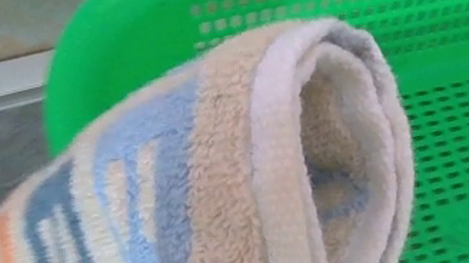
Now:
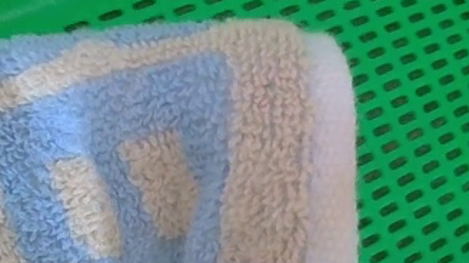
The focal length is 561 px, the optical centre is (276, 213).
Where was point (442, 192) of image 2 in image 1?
out of view
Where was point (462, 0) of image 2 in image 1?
out of view
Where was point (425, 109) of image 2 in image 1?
out of view
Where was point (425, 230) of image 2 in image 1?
out of view
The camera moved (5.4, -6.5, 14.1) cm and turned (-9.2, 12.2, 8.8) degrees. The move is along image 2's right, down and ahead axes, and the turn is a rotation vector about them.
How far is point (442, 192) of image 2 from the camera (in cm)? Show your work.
In image 1: out of view, so can't triangulate
Estimated depth: about 20.7 cm
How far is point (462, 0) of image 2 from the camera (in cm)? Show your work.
In image 1: out of view, so can't triangulate
Estimated depth: about 22.1 cm
